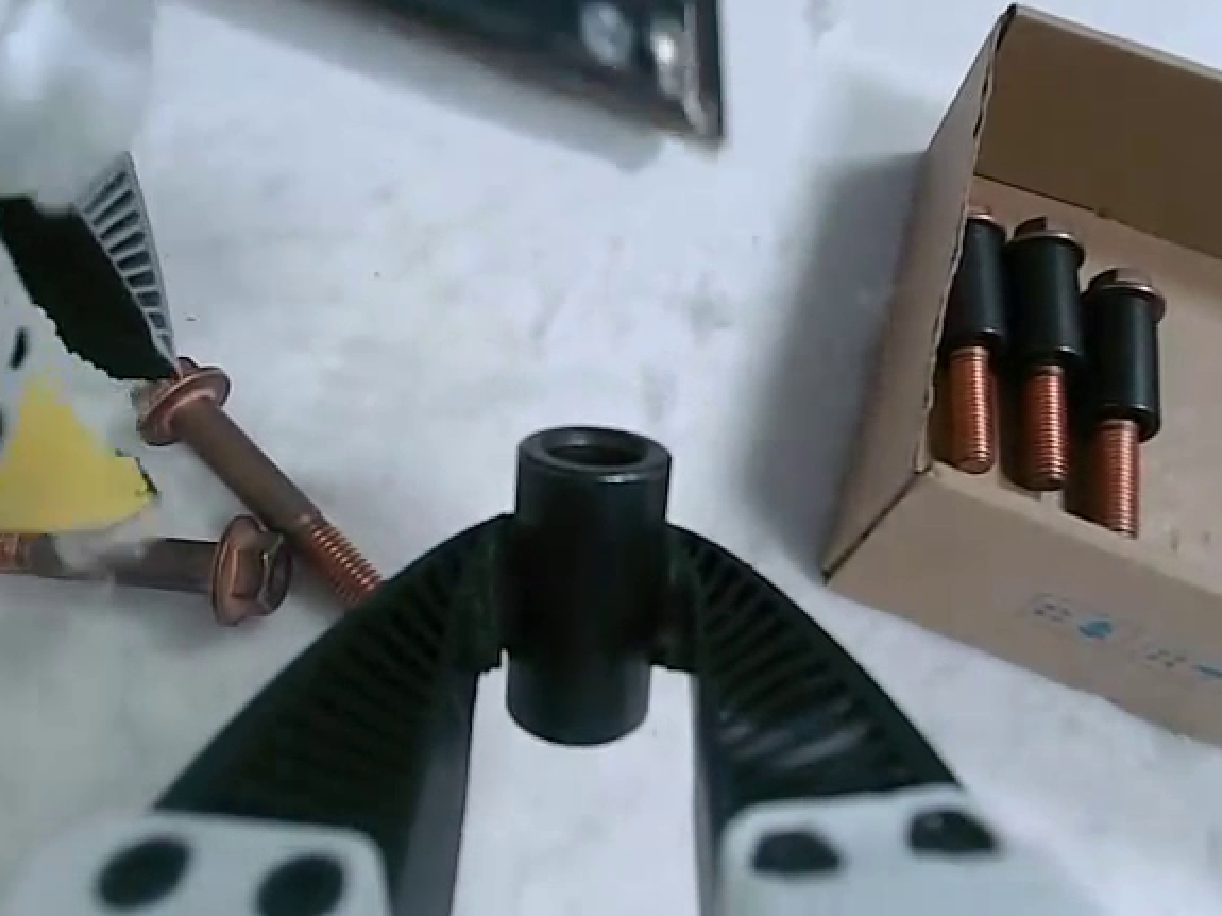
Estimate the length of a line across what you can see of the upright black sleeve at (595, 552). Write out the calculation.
True span ≈ 4.3 cm
Edges: (595, 428), (595, 744)
Span in the image = 744 − 428 = 316 px
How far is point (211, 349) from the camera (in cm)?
21.6
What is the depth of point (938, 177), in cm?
24.2
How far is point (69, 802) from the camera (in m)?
0.164
